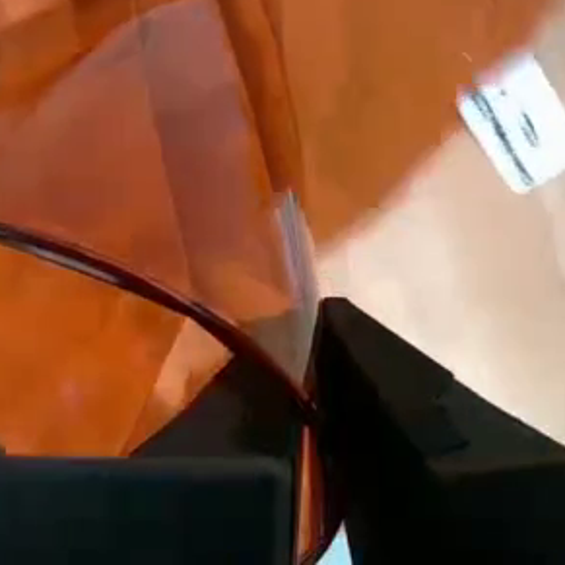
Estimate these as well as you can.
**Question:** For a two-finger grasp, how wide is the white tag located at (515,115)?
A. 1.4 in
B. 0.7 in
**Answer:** A. 1.4 in

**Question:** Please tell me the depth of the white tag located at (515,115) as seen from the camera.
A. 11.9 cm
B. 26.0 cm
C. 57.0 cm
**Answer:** B. 26.0 cm

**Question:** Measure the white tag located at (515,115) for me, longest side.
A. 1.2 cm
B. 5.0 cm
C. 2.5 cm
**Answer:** B. 5.0 cm

